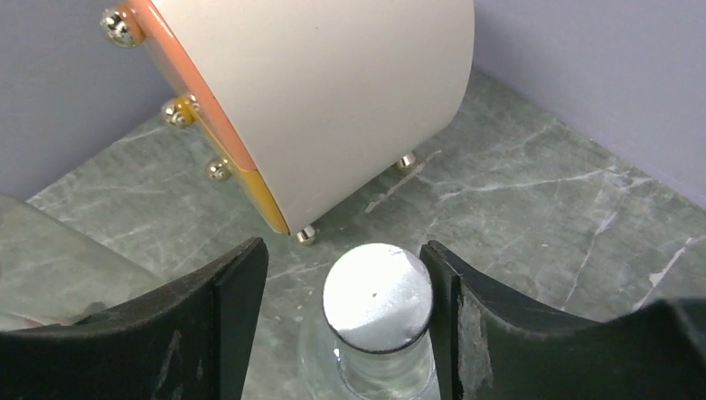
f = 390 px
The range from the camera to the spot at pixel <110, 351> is 0.059 m.
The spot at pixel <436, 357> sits 0.123 m from the camera.
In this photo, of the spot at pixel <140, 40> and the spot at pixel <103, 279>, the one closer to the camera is the spot at pixel <140, 40>.
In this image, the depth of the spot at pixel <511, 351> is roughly 0.061 m.
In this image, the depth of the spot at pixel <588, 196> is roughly 0.371 m.
